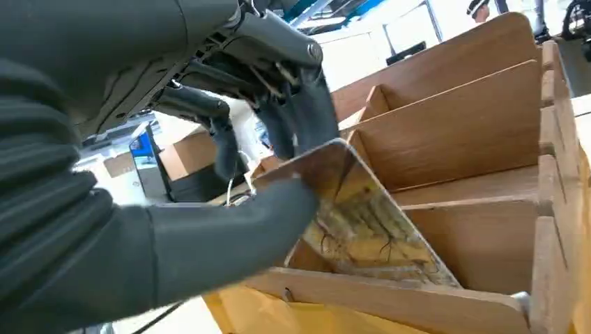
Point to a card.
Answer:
(366, 220)

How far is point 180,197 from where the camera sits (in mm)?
1163

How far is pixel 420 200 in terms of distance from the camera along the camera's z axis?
189 mm

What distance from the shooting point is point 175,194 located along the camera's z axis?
1.199m

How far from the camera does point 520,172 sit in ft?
0.539
